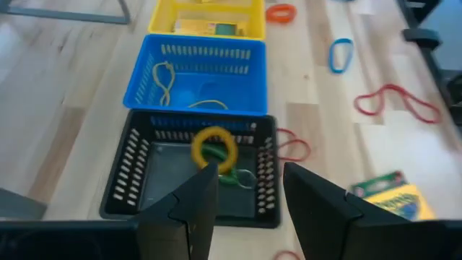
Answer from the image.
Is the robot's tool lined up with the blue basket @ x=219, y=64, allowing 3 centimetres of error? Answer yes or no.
No.

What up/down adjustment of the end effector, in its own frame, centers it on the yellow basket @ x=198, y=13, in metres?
0.108 metres up.

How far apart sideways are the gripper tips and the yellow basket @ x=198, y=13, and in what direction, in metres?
0.068 metres to the left.

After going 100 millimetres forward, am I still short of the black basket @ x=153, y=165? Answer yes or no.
Yes.

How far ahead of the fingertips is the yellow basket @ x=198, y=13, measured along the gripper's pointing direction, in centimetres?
About 33.0 centimetres.

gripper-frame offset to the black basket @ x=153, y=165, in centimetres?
10.3 centimetres to the left, 7.4 centimetres down and 14.5 centimetres forward.

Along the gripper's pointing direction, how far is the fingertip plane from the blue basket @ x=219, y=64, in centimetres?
About 24.3 centimetres.

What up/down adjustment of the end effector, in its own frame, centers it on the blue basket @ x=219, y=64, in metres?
0.032 metres up.

